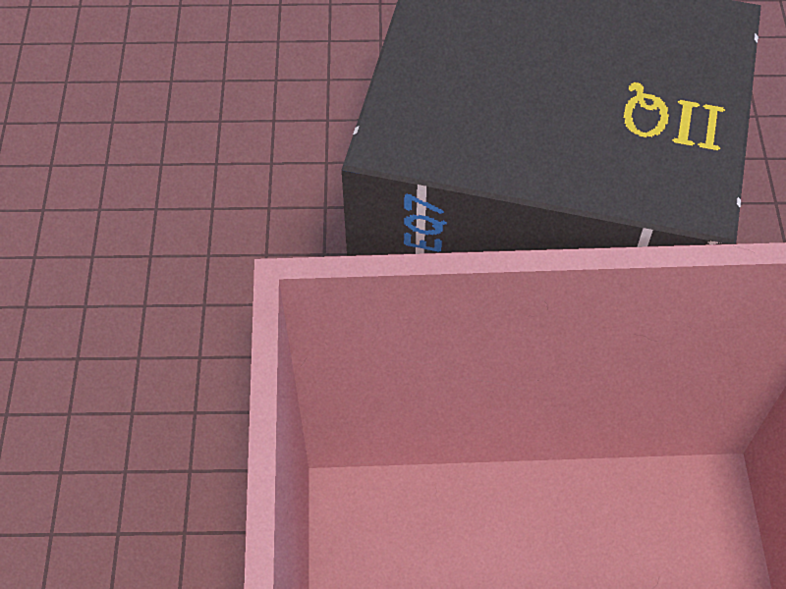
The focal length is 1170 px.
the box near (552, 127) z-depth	239 millimeters
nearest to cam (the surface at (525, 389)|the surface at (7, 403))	The surface at (525, 389)
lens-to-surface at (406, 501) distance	280 millimeters
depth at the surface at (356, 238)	254 millimeters
